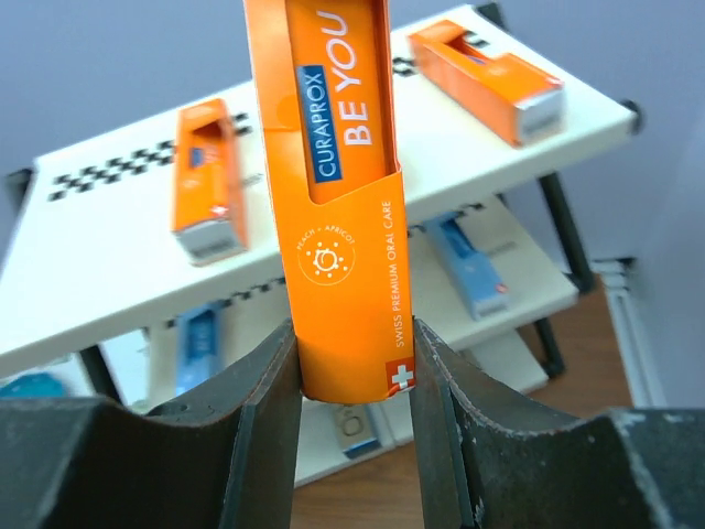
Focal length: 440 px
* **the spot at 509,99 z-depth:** 0.27 m.
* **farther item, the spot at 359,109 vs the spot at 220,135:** The spot at 220,135.
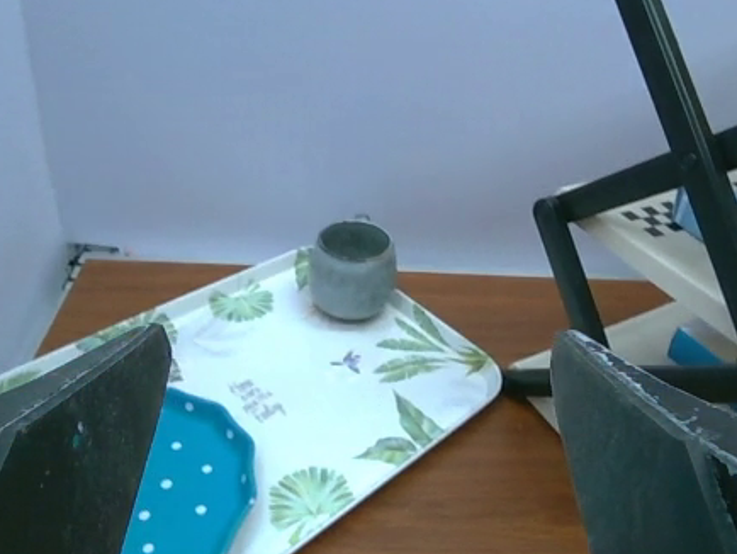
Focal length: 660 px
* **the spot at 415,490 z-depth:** 0.57 m.
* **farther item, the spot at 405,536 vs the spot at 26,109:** The spot at 26,109.
